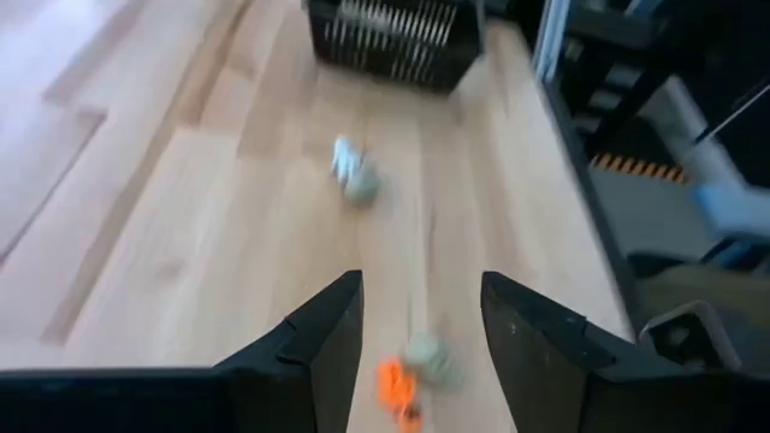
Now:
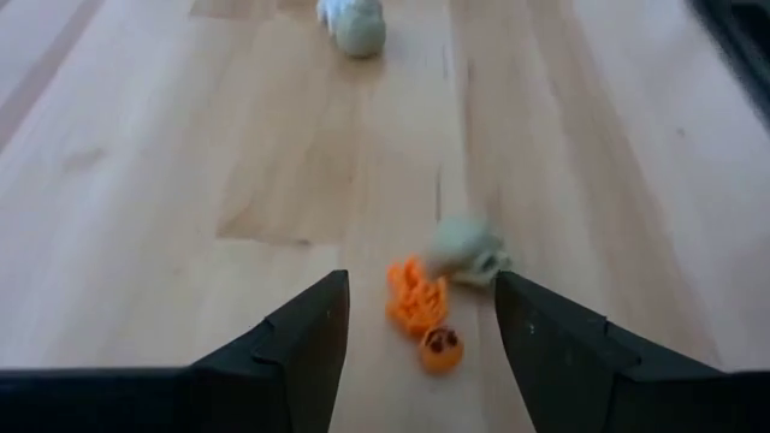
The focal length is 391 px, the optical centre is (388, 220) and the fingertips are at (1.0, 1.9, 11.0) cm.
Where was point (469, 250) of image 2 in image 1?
[430, 362]
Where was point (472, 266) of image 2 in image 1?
[430, 370]
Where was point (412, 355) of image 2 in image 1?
[392, 425]
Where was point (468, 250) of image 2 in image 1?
[429, 362]
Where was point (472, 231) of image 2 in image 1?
[431, 348]
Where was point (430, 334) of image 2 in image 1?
[406, 408]
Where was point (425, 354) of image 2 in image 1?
[402, 423]
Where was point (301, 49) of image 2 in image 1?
[318, 193]
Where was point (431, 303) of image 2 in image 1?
[405, 393]
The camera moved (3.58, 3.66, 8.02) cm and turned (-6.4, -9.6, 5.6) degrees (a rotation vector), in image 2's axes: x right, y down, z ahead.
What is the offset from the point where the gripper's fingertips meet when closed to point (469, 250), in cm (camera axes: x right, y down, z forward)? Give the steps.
Same point in image 1: (430, 362)
Lens distortion: small
Corrected for the turn = (430, 362) rotated by (6.4, 9.6, -5.6) degrees = (507, 310)
Parallax in y = 310 - 250 = 60 px
Pixels from centre = 310 - 220 = 90 px
Depth = (focal length * move down - pixels from centre * move ahead) / parallax = (391 * 3.66 - 90 * 8.02) / 60 = (1431.06 - 721.8) / 60 = 709.26 / 60 = 11.8 cm
Right of the camera = (x - centre x) * depth / focal length = (469 - 388) * 11.8 / 391 = 2.4 cm
Down from the camera = (y - centre y) * depth / focal length = (250 - 220) * 11.8 / 391 = 0.9 cm
Offset = (right, down, depth) - fingertips = (2.4, 0.9, 11.8) - (1.0, 1.9, 11.0) = (1.4, -1.0, 0.8) cm
Would closing now pinch that exact spot? maybe
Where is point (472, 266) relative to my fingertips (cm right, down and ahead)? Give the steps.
Same point in image 1: (430, 370)
Lens distortion: small
Corrected for the turn = (430, 370) rotated by (6.4, 9.6, -5.6) degrees = (508, 318)
Parallax in y = 318 - 266 = 52 px
Pixels from centre = 318 - 220 = 98 px
Depth = (focal length * move down - pixels from centre * move ahead) / parallax = (391 * 3.66 - 98 * 8.02) / 52 = (1431.06 - 785.96) / 52 = 645.1 / 52 = 12.4 cm
Right of the camera = (x - centre x) * depth / focal length = (472 - 388) * 12.4 / 391 = 2.7 cm
Down from the camera = (y - centre y) * depth / focal length = (266 - 220) * 12.4 / 391 = 1.5 cm
Offset = (right, down, depth) - fingertips = (2.7, 1.5, 12.4) - (1.0, 1.9, 11.0) = (1.7, -0.4, 1.4) cm
Would closing now pinch that exact spot? no
